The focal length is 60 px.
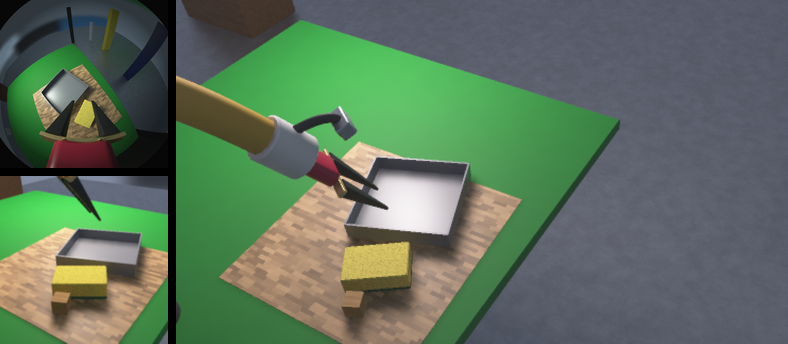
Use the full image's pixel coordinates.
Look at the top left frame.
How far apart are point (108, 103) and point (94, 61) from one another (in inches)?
58.95

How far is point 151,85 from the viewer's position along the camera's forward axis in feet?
4.224

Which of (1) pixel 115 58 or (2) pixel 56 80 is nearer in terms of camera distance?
(2) pixel 56 80

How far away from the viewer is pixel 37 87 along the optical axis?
33.4 centimetres

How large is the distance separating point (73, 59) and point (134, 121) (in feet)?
5.746

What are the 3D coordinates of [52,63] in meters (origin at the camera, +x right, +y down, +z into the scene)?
(-0.236, -0.156, 0.411)

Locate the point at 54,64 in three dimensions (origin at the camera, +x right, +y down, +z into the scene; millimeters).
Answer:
(-215, -142, 405)

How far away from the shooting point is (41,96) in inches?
12.18

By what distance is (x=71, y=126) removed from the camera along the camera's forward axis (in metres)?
0.248

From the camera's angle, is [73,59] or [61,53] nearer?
[73,59]

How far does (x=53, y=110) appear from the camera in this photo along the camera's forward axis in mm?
279

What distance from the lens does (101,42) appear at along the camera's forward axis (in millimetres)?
2092

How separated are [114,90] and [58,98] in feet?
4.196

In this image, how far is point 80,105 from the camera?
0.291 metres

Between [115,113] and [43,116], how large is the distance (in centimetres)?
39.2

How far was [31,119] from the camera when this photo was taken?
0.807ft

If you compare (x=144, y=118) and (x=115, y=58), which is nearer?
(x=144, y=118)
